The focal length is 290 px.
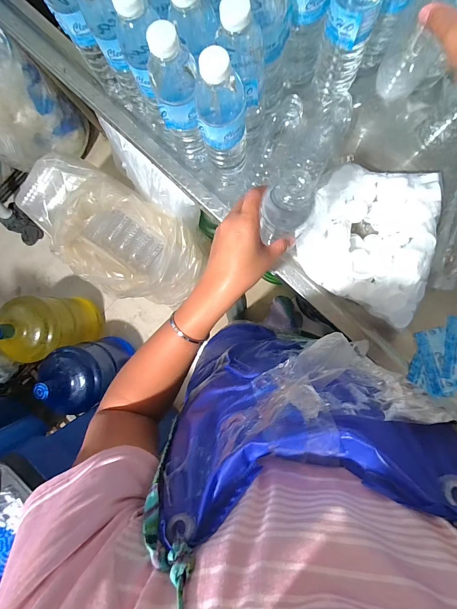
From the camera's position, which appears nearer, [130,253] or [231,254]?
[231,254]

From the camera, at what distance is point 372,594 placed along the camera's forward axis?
134 mm

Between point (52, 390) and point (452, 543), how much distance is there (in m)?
1.104

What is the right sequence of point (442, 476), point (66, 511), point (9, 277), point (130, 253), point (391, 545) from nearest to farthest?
point (391, 545)
point (442, 476)
point (66, 511)
point (130, 253)
point (9, 277)

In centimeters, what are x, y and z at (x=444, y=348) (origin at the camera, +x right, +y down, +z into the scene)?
(33.6, 6.8, 44.7)

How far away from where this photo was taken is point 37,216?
946 mm

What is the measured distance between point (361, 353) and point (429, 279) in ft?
0.527

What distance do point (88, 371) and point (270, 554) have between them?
3.517 feet

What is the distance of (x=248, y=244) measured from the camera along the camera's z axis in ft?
1.034

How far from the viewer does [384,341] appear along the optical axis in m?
0.461

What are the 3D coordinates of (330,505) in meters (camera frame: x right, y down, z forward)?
(0.060, 0.118, 0.168)

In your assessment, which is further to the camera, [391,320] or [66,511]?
[391,320]

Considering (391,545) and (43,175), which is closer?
(391,545)

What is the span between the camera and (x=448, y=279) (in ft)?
1.378

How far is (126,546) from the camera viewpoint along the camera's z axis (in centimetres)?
16.1

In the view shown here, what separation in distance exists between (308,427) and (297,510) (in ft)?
0.152

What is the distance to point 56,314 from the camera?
1117mm

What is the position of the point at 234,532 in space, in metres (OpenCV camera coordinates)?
(0.003, 0.128, 0.161)

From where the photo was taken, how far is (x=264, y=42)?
1.138 ft

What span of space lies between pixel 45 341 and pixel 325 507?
118.6 centimetres

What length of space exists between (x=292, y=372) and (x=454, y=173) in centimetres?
43.3

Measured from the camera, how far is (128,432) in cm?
30.5

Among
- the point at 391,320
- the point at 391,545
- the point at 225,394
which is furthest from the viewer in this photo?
the point at 391,320
